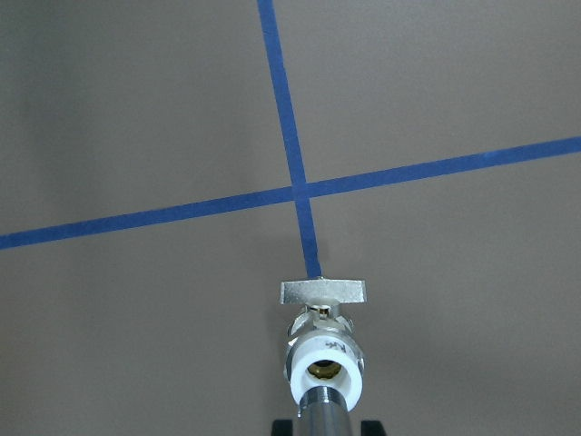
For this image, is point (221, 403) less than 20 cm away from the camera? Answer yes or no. no
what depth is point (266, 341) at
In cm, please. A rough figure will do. From where the picture was taken, point (266, 341) is about 29 cm away.
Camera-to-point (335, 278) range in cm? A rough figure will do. From the viewpoint of this photo, point (335, 278) is 28 cm away.
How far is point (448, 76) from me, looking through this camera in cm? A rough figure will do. The picture puts point (448, 76) at a depth of 27 cm.
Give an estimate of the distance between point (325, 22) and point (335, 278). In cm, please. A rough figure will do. As the crow flies, point (325, 22) to point (335, 278) is 17 cm.
